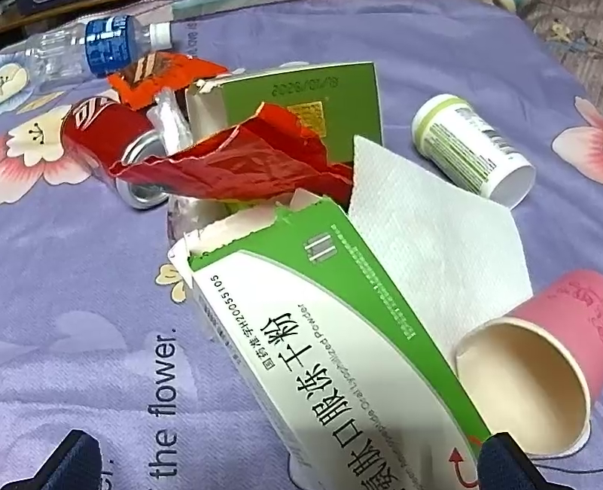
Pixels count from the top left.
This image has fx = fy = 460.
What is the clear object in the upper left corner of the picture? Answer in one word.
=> Bottle
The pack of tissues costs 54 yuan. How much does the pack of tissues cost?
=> The pack of tissues costs 54 yuan.
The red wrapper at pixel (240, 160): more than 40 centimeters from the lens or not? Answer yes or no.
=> no
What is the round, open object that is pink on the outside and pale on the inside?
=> It is a cup lying on its side.
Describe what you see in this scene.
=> A mix of empty-looking packaging and containers is spread over a purple cloth with a floral pattern. Cartons and crumpled red wrappers are piled near the middle, with other containers and a white sheet of tissue around them.
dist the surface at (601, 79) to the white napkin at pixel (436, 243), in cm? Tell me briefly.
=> approx 57.5 centimeters
